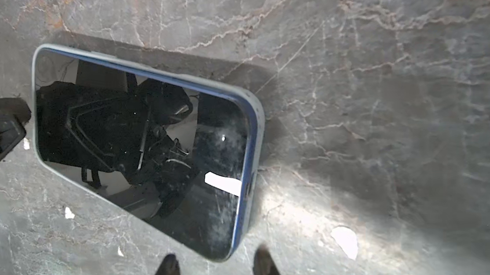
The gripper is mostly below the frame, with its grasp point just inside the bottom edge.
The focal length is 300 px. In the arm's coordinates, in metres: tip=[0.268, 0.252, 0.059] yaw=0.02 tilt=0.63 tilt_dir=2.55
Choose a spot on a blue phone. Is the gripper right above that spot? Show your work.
Blue phone: pixel (149, 135)
Where the gripper would land: (265, 208)
Gap right in the picture ≈ -0.053 m
Gap up in the picture ≈ 0.029 m
Picture right, in the arm's axes = (cos(yaw), sin(yaw)) = (cos(0.02), sin(0.02)) = (1.000, 0.020)
Picture up, in the arm's axes = (-sin(yaw), cos(yaw)) = (-0.020, 1.000)
Move = gap right × picture right + gap up × picture up = -0.053 × (1.000, 0.020) + 0.029 × (-0.020, 1.000) = (-0.054, 0.028) m
Target = tip + move = (0.268, 0.252) + (-0.054, 0.028) = (0.214, 0.280) m
Distance to move = √((-0.054)² + 0.028²) = 0.061 m
Lined up (within 0.02 m)? 0.061 ≥ 0.02, so no
